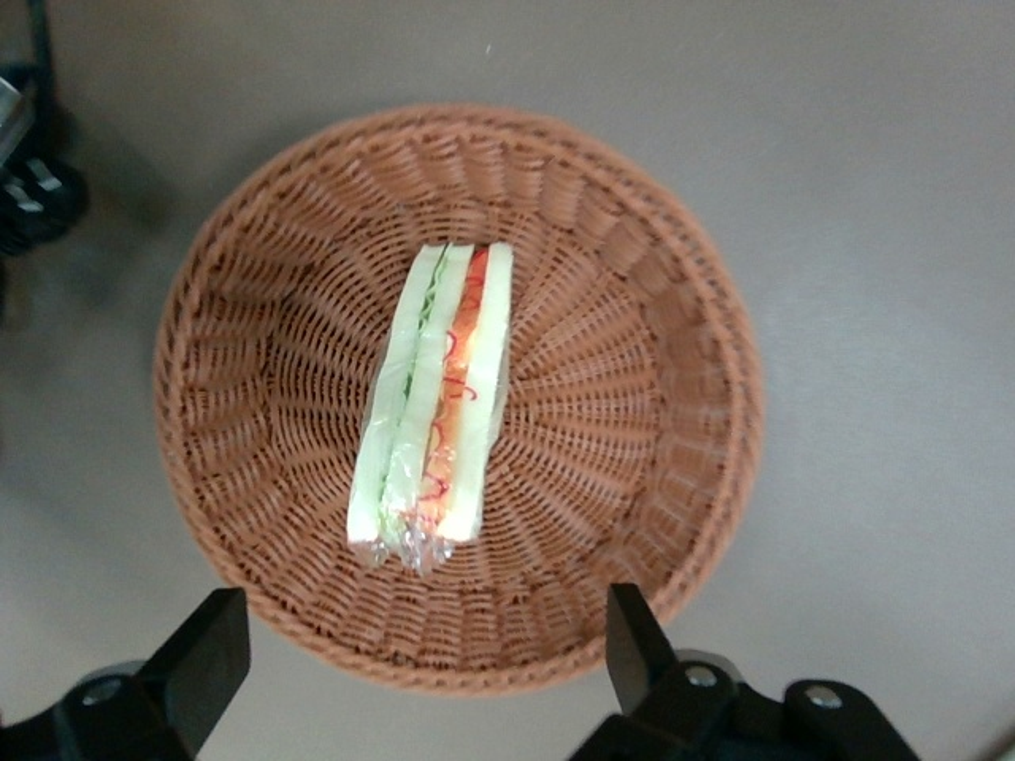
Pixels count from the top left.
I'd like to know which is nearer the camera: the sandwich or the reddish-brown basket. the sandwich
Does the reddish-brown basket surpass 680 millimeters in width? no
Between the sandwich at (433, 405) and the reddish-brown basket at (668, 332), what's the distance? 132 millimeters
